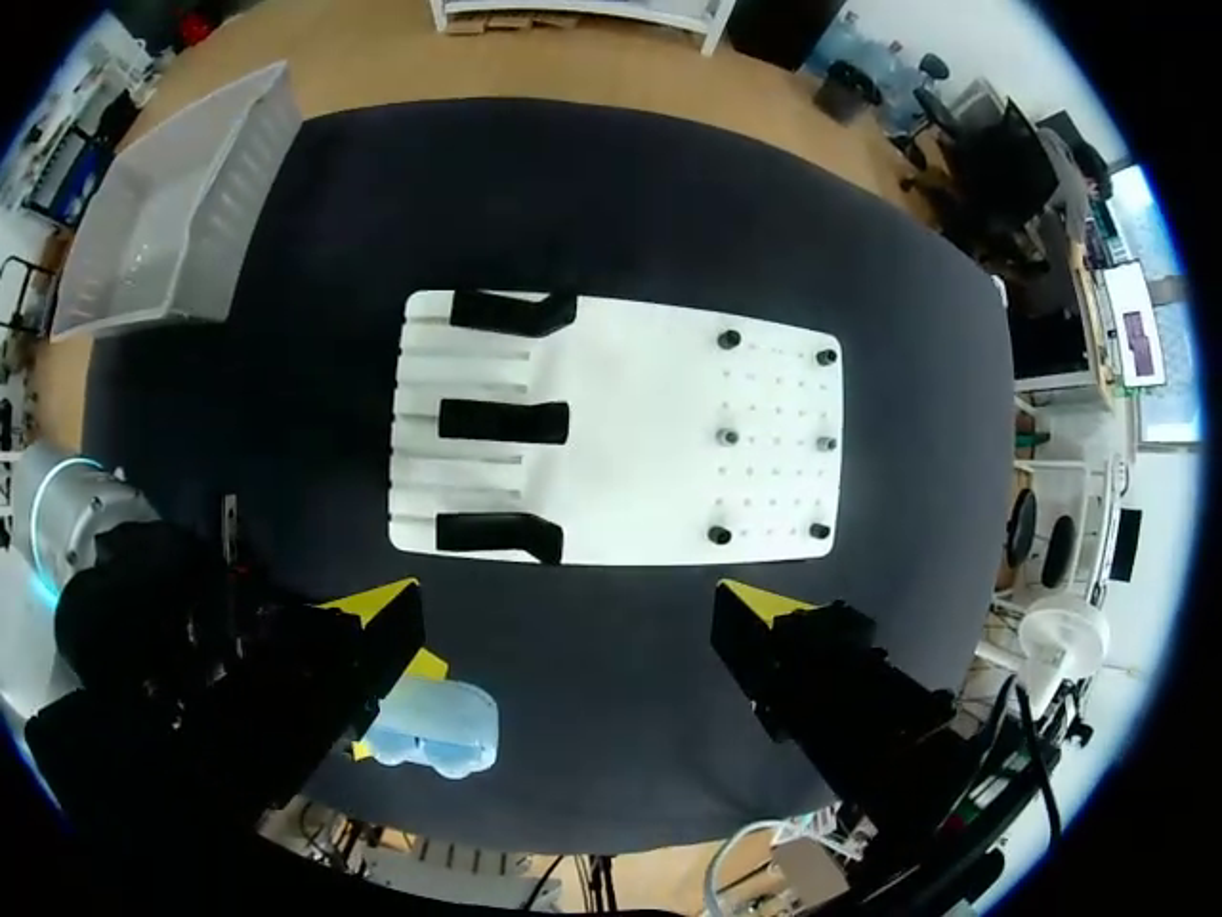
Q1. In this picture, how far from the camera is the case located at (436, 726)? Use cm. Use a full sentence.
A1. The case located at (436, 726) has a depth from the camera of 8.9 cm.

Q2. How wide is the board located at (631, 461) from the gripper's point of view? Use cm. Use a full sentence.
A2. The board located at (631, 461) measures 15.9 cm across.

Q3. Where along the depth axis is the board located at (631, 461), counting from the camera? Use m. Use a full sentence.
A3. The depth of the board located at (631, 461) is 0.232 m.

